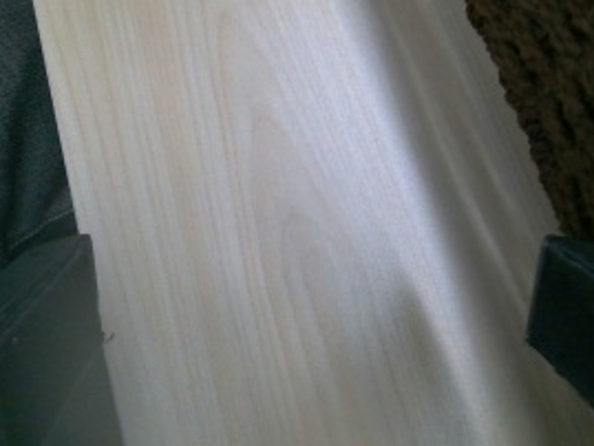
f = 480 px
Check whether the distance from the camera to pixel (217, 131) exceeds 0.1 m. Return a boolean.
true
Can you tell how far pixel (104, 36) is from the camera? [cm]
It's roughly 17.8 cm from the lens.
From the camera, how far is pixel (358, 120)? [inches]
Approximately 6.5 in.
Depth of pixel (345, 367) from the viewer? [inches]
Pixel (345, 367) sits about 5.8 in away.
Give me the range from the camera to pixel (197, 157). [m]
I'd estimate 0.165 m.
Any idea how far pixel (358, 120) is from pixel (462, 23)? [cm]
roughly 5.1 cm
